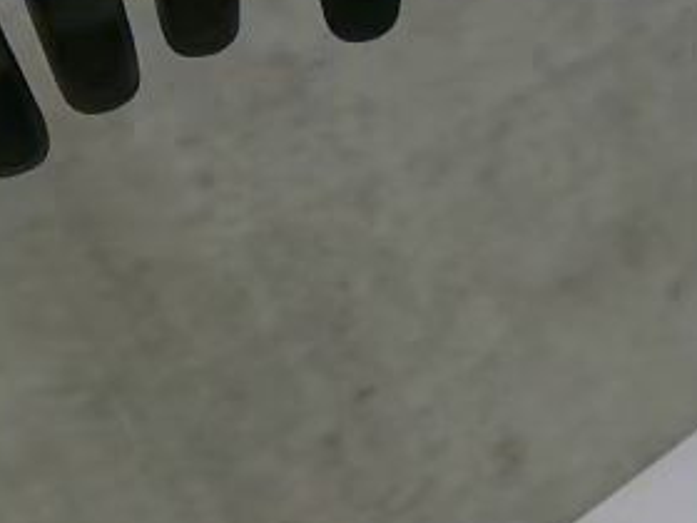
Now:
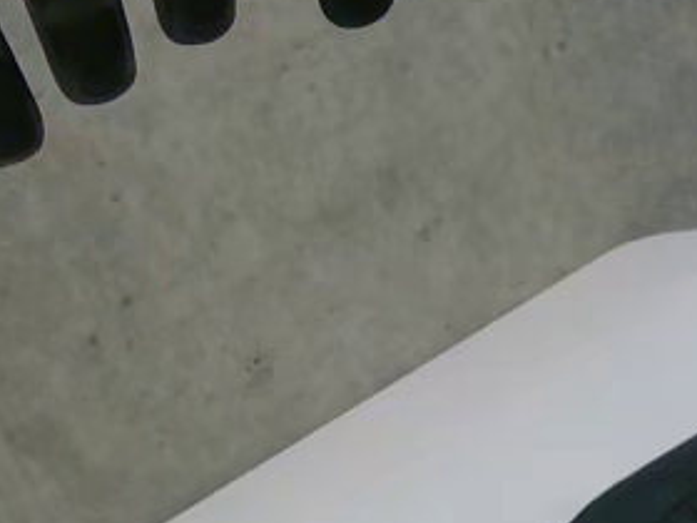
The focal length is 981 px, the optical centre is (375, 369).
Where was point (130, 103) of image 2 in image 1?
[348, 181]
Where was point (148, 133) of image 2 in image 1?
[370, 214]
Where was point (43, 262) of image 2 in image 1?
[275, 361]
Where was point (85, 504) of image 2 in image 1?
out of view
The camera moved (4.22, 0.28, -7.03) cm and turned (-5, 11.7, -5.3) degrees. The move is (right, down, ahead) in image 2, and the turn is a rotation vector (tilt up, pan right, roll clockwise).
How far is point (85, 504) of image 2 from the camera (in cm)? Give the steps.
In image 1: out of view, so can't triangulate
Estimated depth ≈ 74.0 cm
